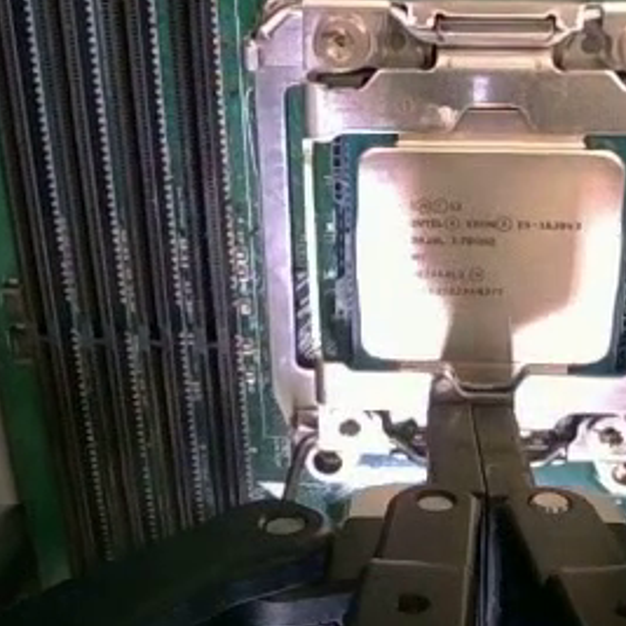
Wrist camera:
Q: Before I do anything, I need to know how wide the metal plate at (488, 242) is.
A: around 43 millimetres
Q: From this vantage point, how far off is the metal plate at (488, 242)?
A: around 150 millimetres
